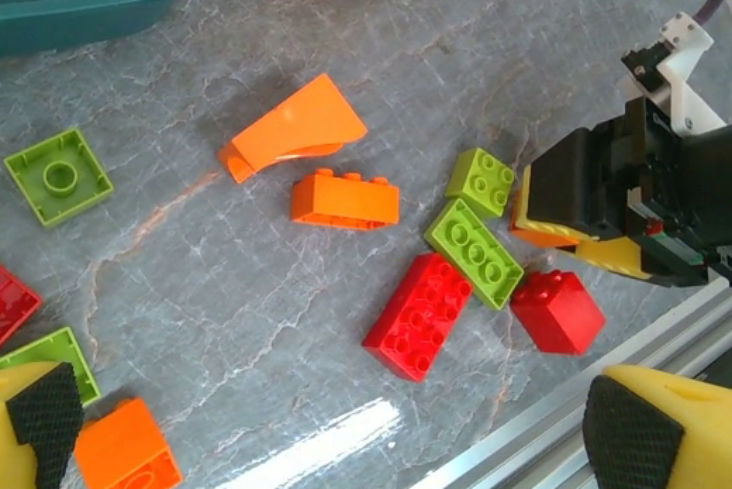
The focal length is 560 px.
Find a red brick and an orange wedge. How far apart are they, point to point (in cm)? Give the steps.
Red brick: at (420, 317), depth ≈ 29.5 cm
Orange wedge: at (297, 127), depth ≈ 27.2 cm
Gap across the image ≈ 11.8 cm
Depth gap = 29.5 - 27.2 = 2.3 cm
Distance = √(gap across the image² + depth gap²) = √(11.8² + 2.3²) = 12.0 cm
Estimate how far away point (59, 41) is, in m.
0.25
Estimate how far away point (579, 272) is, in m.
0.38
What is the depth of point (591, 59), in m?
0.42
